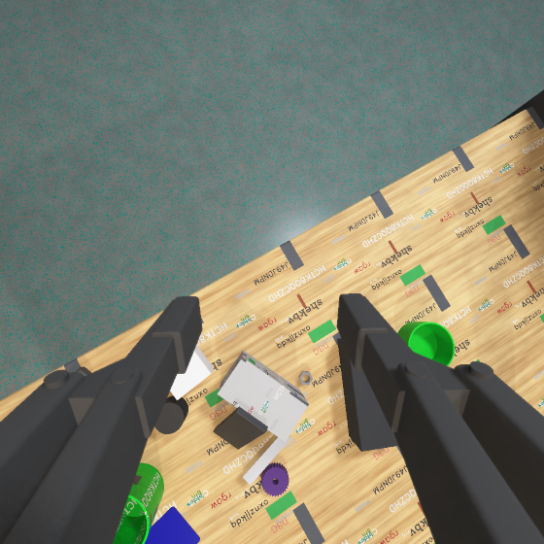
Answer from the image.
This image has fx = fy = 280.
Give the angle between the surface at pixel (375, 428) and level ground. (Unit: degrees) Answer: 0 deg
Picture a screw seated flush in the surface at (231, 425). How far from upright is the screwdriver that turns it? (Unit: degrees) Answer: 48 deg
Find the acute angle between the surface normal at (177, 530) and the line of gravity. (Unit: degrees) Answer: 0 deg
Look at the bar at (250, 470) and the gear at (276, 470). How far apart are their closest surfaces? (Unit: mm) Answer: 6 millimeters
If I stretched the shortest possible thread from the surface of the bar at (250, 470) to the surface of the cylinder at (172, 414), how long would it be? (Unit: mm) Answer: 99 millimeters
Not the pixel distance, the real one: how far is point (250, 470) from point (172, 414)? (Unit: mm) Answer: 119 millimeters
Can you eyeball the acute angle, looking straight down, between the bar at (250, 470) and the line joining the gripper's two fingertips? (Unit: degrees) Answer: 44 deg
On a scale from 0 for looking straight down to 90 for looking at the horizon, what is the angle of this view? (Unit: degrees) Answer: 9 deg
